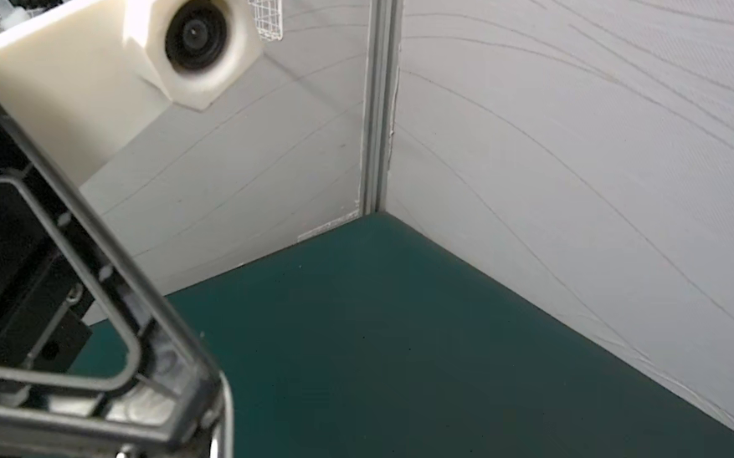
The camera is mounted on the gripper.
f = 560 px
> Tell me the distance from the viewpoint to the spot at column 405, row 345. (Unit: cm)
Its depth is about 69.5 centimetres.
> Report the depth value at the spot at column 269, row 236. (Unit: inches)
Maybe 34.2 inches.
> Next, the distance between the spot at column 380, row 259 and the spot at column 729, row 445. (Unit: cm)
Looks like 41.5 centimetres.
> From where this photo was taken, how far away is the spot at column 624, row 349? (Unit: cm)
I'd say 71.2 centimetres.
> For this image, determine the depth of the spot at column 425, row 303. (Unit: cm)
I'd say 76.5 centimetres.
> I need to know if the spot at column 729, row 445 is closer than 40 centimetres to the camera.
No.
